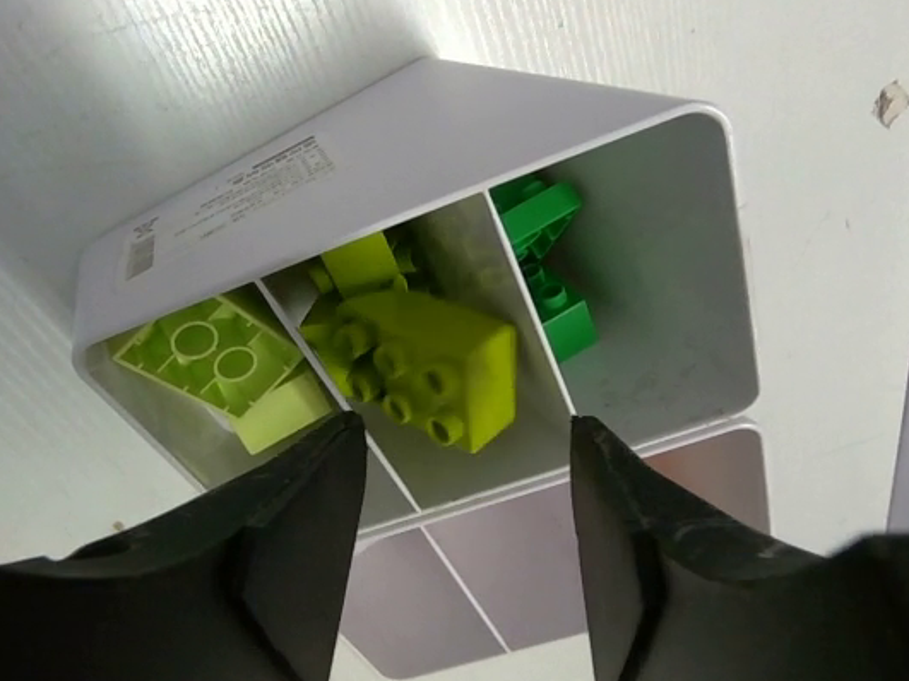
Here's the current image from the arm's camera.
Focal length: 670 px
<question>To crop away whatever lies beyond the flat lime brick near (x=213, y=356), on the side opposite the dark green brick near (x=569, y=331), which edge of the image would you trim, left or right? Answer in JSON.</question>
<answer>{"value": "left"}</answer>
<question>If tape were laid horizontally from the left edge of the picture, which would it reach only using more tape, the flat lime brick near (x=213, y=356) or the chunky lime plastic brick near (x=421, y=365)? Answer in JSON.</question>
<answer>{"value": "the chunky lime plastic brick"}</answer>
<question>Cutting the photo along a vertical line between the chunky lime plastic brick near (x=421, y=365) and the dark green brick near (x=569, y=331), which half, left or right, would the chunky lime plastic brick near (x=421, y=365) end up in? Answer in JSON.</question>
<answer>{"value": "left"}</answer>
